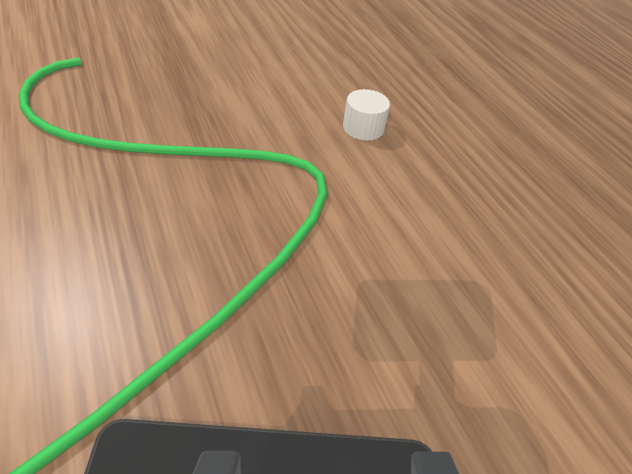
Aim at the cap image vertical direction	up
the cap left-right relation to gripper	right
the cap depth from viewpoint	14.1 in
the surface at (356, 380) approach depth from the fingertips	4.8 in
the surface at (356, 380) lateral displacement from the jaws	0.6 in to the right
lateral gap from the gripper to the surface at (176, 429)	2.5 in to the left
